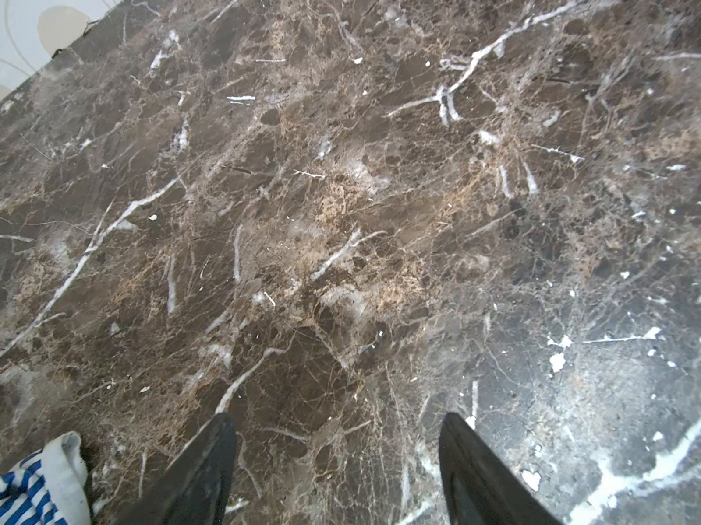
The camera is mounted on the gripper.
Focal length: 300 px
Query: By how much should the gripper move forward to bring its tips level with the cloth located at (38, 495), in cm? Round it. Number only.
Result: 4
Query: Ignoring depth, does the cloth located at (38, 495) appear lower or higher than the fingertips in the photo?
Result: lower
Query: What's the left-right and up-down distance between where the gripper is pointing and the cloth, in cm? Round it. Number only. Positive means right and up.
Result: -18, -11
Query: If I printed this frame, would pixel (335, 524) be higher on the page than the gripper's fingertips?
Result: no
